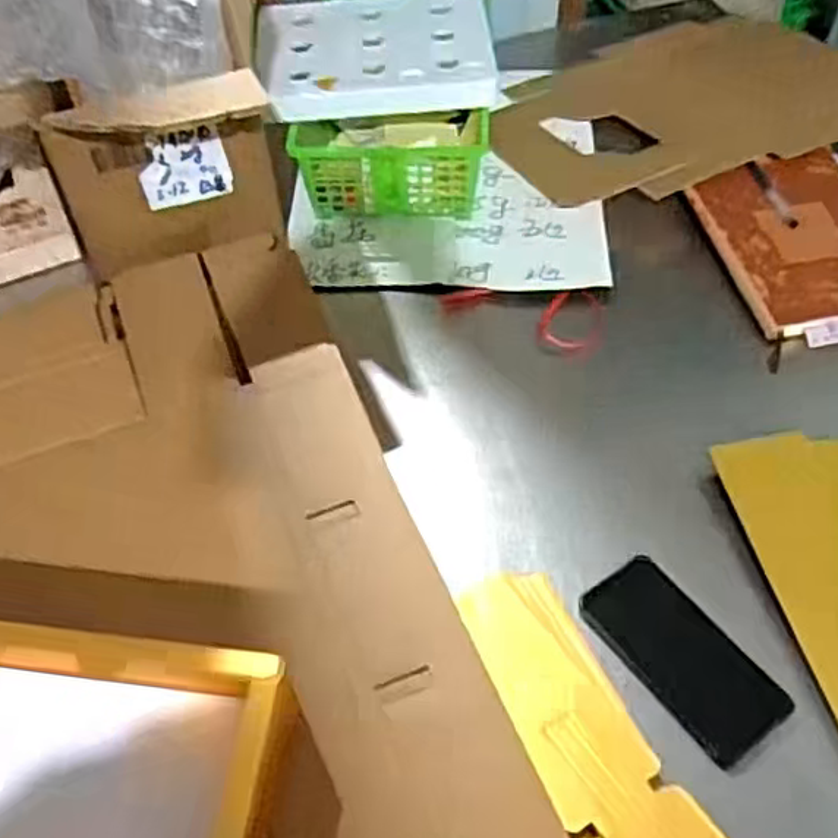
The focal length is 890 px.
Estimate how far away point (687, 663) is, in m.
0.67
